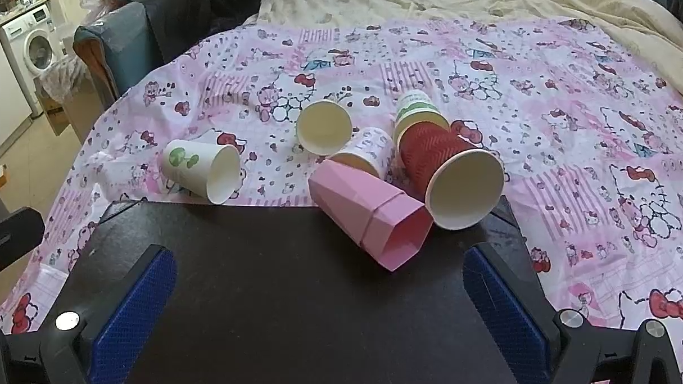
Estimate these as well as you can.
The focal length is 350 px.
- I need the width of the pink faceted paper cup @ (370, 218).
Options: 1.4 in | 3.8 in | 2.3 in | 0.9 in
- 2.3 in
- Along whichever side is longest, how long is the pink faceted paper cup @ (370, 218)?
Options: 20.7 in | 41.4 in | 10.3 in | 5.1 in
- 5.1 in
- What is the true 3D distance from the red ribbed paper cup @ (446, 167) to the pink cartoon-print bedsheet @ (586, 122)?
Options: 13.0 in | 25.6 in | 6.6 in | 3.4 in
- 13.0 in
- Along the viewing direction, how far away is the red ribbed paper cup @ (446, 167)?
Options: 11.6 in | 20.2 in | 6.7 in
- 11.6 in
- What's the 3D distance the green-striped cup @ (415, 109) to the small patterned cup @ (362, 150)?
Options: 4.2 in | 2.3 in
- 4.2 in
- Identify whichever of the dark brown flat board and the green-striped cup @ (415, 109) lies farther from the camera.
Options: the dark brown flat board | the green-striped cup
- the green-striped cup
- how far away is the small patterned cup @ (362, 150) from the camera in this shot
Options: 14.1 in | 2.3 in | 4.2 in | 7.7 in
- 14.1 in
